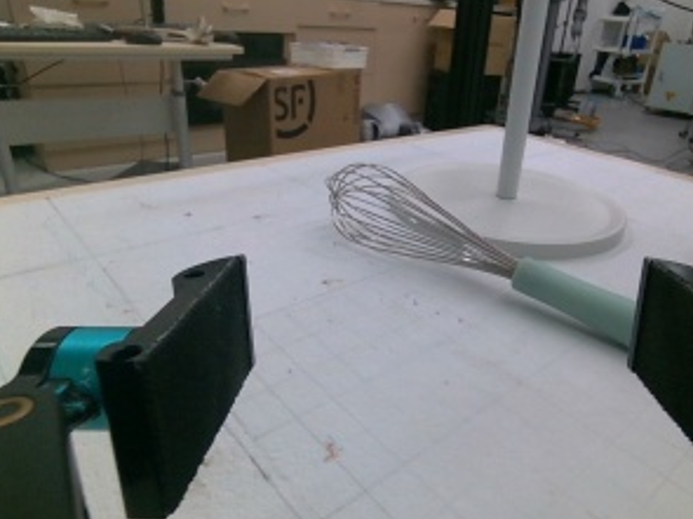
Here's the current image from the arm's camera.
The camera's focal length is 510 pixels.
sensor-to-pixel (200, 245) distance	38 centimetres
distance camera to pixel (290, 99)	190 centimetres
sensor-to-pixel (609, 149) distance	324 centimetres
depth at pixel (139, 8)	225 centimetres
